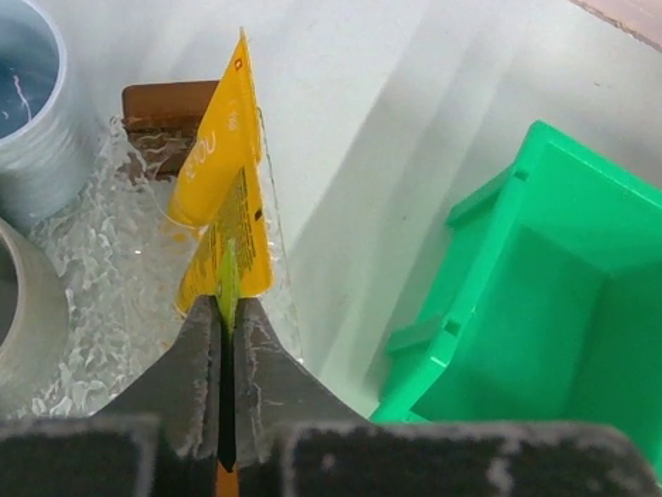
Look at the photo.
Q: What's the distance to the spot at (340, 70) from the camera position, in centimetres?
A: Estimated at 40.3 centimeters.
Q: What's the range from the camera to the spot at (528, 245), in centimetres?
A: Roughly 40.0 centimeters.
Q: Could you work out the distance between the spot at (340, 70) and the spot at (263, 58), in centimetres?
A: Roughly 5.1 centimeters in a straight line.
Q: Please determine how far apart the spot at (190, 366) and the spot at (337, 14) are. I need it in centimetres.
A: approx 36.6 centimeters
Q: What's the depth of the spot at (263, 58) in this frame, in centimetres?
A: It's roughly 39.0 centimeters from the lens.
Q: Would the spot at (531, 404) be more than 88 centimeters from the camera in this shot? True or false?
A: False.
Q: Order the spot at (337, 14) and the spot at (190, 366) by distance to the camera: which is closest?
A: That would be the spot at (190, 366).
